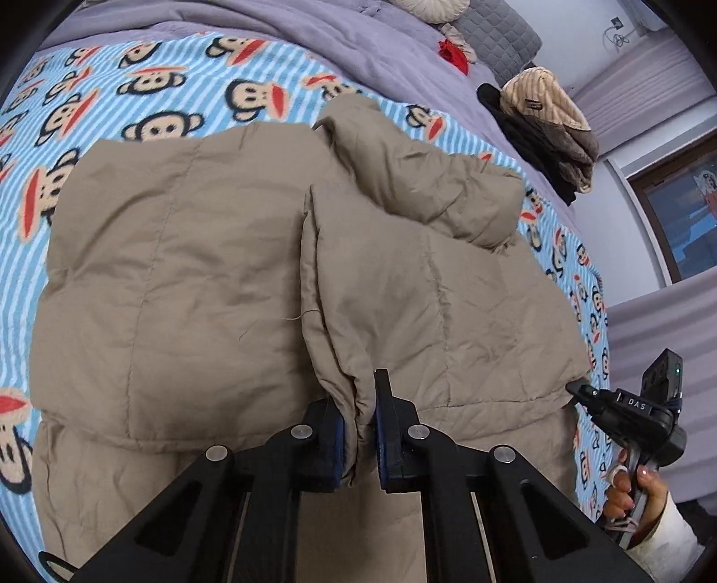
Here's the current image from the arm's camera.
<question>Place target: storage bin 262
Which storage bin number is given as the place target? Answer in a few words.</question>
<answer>Bin 262</answer>
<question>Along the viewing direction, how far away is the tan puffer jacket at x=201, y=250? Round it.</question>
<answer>0.12 meters</answer>
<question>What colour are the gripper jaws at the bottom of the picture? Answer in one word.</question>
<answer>Black</answer>
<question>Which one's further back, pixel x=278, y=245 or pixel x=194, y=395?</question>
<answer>pixel x=278, y=245</answer>
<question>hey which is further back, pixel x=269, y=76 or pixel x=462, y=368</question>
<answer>pixel x=269, y=76</answer>
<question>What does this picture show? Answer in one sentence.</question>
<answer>A gripper pinches a folded padded garment lying on a cloth patterned with cartoon monkey faces, while a hand holds another handheld gripper device at the right.</answer>
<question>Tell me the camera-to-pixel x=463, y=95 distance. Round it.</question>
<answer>0.48 meters</answer>
